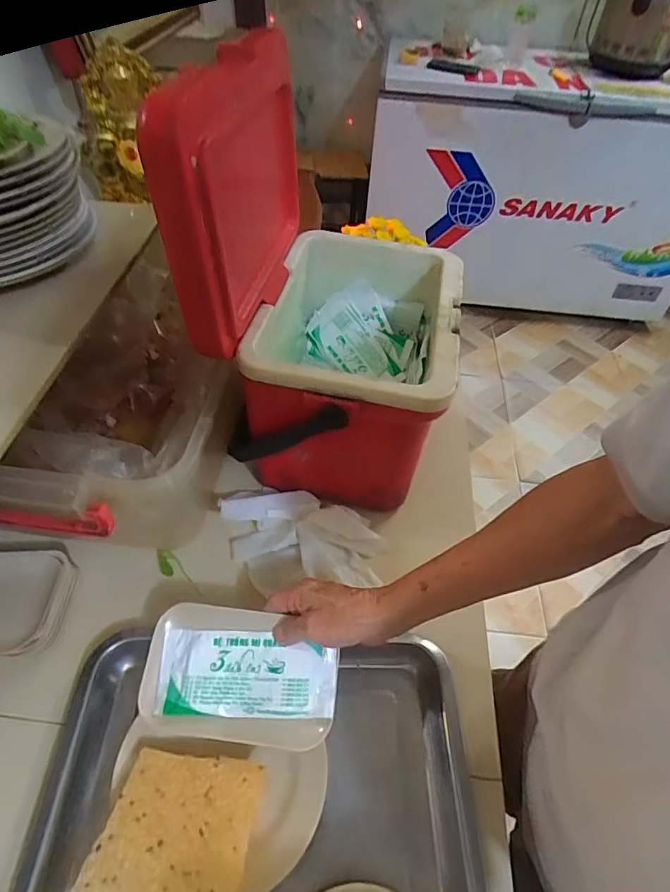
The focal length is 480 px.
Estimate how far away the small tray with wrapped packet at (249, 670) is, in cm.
41.8
